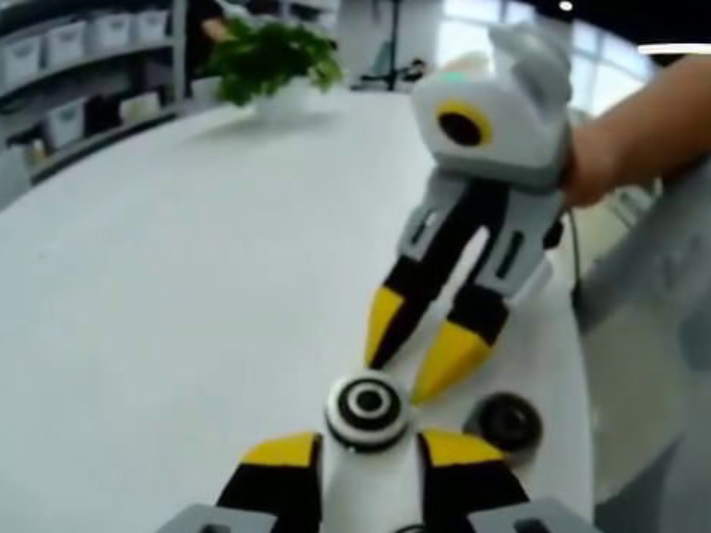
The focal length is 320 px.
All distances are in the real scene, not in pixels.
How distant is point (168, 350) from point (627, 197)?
9.356 feet

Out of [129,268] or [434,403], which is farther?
[129,268]

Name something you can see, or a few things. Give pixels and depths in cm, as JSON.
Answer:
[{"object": "wheel", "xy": [369, 412], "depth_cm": 14.0}, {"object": "potted plant", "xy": [269, 60], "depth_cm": 59.8}]

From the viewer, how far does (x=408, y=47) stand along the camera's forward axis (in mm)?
4057

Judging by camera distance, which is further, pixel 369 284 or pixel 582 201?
pixel 369 284

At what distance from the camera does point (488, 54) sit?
11.8 centimetres

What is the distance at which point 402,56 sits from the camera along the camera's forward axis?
4165 millimetres

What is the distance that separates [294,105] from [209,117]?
0.452m

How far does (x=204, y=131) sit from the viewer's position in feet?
2.480

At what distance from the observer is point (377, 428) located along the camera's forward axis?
13.4 centimetres

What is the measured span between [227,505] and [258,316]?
0.537 feet

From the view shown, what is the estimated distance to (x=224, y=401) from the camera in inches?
6.26

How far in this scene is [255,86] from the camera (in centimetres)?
64.6

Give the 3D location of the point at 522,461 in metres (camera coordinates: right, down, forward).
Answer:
(0.082, 0.095, 0.119)

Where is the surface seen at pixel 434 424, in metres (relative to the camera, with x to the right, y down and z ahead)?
(0.042, 0.085, 0.154)

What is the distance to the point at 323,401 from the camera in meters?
0.164

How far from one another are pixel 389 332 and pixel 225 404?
102mm
